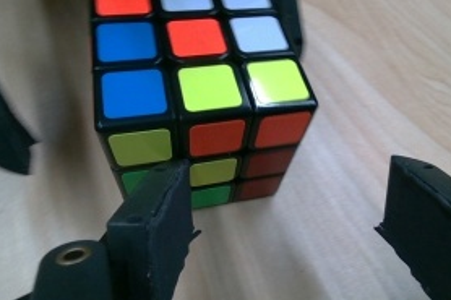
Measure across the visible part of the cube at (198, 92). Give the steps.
Physical span: about 4.7 cm
Edges: (95, 97), (310, 88)
Span in the image = sqrt((310 - 95)^2 + (97 - 88)^2) = 215 px
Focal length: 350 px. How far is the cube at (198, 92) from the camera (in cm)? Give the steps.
Depth = focal length * physical span / span in the image = 350 * 4.7 / 215 = 7.7 cm
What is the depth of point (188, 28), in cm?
8.4
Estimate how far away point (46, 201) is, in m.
0.126
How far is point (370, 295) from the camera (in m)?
0.127
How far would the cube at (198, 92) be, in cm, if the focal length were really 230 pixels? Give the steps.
Depth = focal length * physical span / span in the image = 230 * 4.7 / 215 = 5.0 cm
